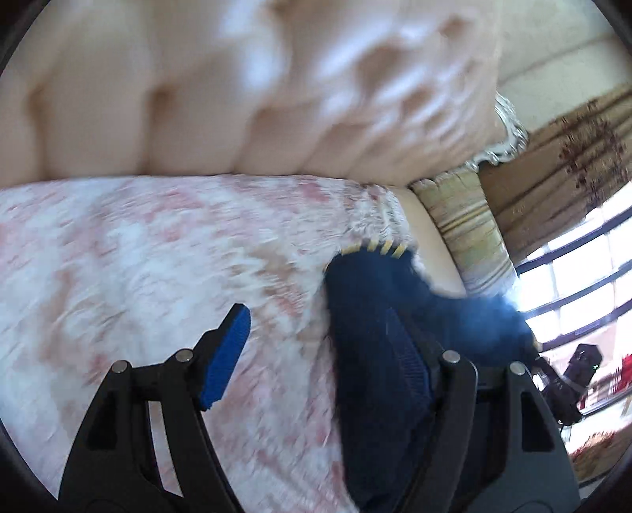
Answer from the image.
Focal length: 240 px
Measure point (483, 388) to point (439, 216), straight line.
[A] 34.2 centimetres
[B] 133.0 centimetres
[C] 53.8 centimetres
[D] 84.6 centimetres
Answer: D
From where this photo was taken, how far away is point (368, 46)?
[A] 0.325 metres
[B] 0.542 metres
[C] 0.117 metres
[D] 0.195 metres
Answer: D
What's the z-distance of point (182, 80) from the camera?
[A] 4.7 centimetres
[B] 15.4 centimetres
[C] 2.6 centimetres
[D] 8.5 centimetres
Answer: B
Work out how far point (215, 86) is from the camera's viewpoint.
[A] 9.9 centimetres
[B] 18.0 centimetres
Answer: B
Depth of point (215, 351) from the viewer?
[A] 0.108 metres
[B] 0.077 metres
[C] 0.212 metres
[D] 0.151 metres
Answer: B
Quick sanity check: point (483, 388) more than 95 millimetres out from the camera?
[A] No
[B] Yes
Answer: A
